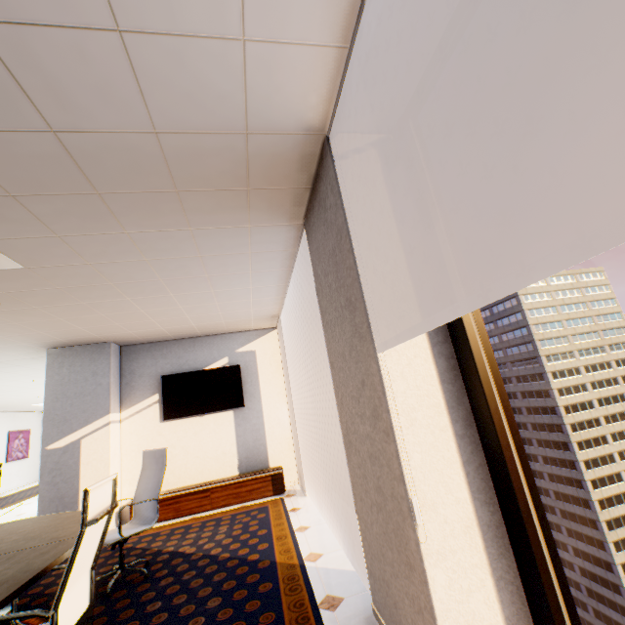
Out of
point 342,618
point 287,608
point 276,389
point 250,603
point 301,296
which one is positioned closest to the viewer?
point 342,618

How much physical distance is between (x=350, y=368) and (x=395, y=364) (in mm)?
484

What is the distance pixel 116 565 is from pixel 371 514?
3149 millimetres

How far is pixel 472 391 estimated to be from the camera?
157 centimetres

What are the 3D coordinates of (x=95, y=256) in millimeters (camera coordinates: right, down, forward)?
(-1980, -512, 2848)

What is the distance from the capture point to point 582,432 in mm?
62375

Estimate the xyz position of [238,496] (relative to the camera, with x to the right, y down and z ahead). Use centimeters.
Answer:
(-122, 304, 516)

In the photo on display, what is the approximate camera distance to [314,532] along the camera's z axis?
11.6ft

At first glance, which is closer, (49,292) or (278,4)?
(278,4)

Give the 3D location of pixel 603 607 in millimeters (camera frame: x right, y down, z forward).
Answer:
(54793, 55714, 58938)

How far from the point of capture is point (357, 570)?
264 cm

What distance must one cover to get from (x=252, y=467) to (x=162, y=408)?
1.97 metres

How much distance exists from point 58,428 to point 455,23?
6790 millimetres

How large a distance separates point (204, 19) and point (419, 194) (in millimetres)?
1305

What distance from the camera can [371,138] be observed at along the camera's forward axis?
2.01 metres

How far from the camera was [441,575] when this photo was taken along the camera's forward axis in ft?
4.42

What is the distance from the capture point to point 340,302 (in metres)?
2.07

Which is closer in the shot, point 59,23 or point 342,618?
point 59,23

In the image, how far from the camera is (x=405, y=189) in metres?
1.94

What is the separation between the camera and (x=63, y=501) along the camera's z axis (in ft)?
15.7

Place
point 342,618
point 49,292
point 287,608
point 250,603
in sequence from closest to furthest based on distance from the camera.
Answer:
point 342,618 < point 287,608 < point 250,603 < point 49,292

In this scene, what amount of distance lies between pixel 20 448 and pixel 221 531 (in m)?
14.5

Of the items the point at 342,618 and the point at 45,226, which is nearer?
the point at 342,618
